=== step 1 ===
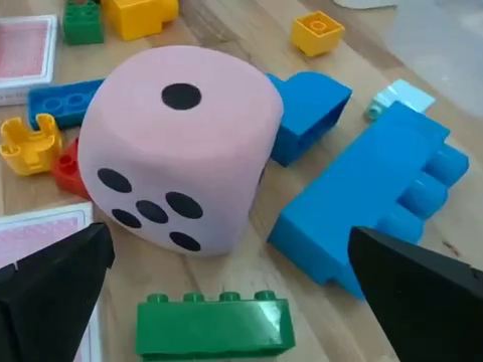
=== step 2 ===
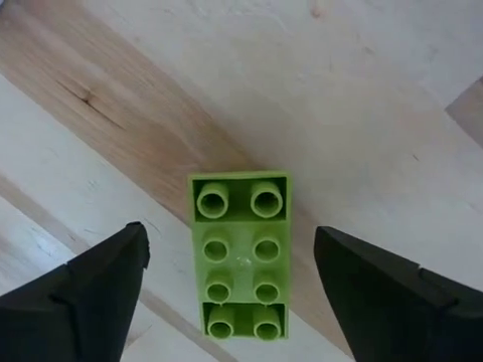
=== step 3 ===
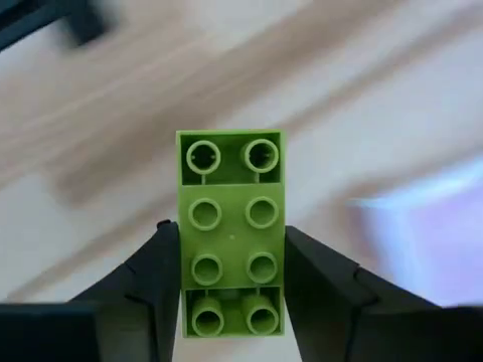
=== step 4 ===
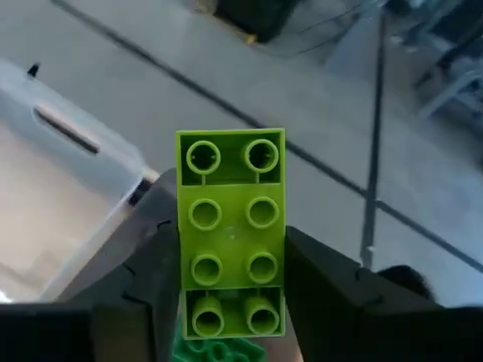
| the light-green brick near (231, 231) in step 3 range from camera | 95 millimeters |
